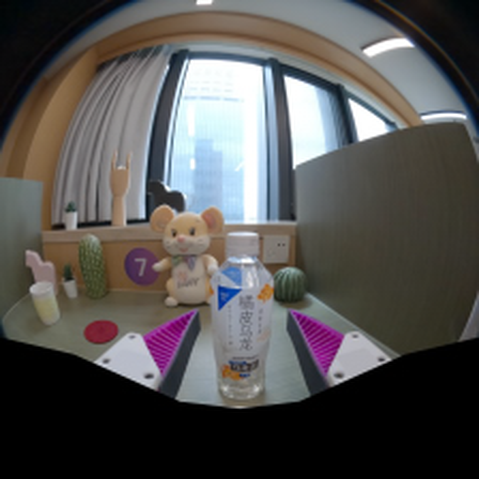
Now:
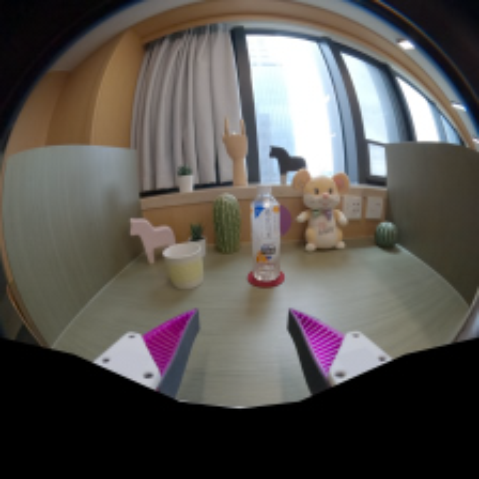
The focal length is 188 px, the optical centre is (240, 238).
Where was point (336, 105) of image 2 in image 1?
[265, 133]
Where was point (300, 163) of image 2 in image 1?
[178, 199]
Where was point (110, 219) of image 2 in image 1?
[15, 248]
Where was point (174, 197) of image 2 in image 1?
[61, 234]
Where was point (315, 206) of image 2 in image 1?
[173, 251]
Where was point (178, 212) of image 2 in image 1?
[63, 250]
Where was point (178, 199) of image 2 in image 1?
[64, 236]
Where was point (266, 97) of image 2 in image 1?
[185, 127]
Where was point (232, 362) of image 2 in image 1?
out of view
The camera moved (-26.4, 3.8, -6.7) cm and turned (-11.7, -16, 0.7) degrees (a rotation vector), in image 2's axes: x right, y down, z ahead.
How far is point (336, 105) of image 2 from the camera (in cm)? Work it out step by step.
Same point in image 1: (265, 133)
Lens distortion: too large to triangulate
Estimated depth ≈ 98.8 cm
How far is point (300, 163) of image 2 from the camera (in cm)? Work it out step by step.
Same point in image 1: (178, 199)
Lens distortion: too large to triangulate
Estimated depth ≈ 61.6 cm
